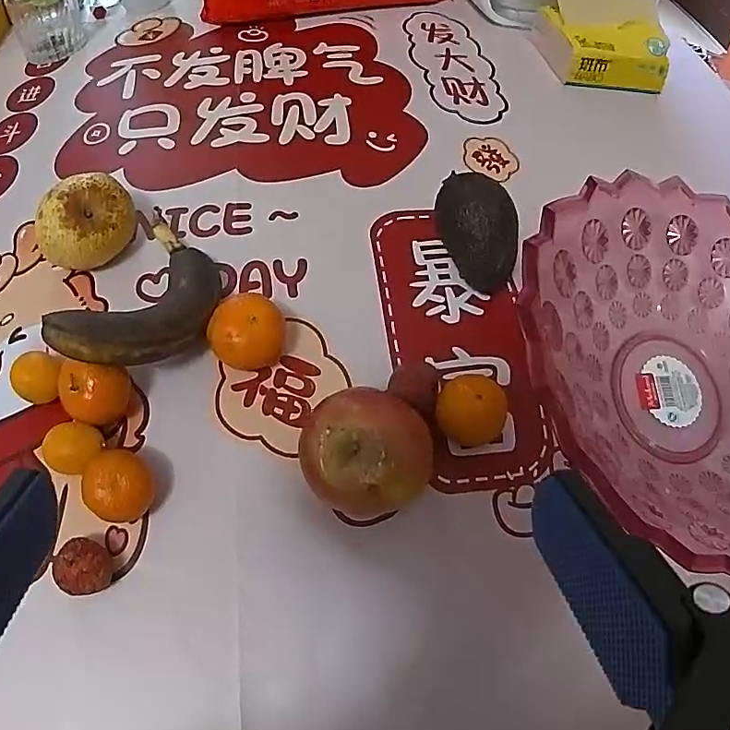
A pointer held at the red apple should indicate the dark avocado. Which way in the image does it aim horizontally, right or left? Right
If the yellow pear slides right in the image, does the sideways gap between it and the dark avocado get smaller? Yes
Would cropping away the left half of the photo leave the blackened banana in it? No
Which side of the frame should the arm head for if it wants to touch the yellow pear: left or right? Left
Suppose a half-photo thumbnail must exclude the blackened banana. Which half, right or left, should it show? Right
